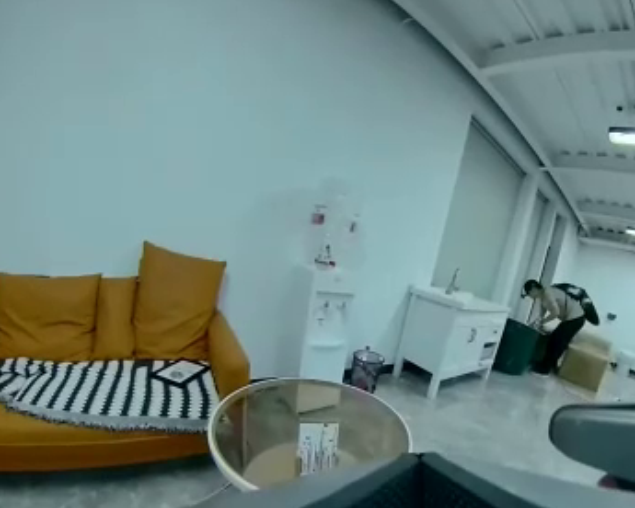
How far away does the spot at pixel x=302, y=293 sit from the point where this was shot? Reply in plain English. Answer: 1.46 m, roughly.
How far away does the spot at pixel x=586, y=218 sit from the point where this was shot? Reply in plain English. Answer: 3.39 m, roughly.
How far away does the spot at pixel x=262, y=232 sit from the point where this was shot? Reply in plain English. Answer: 1.55 m, roughly.
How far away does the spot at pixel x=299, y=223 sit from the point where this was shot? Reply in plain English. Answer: 1.63 m, roughly.
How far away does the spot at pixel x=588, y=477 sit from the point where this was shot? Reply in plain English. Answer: 0.74 m, roughly.
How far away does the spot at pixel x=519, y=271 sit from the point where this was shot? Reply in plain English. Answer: 3.13 m, roughly.
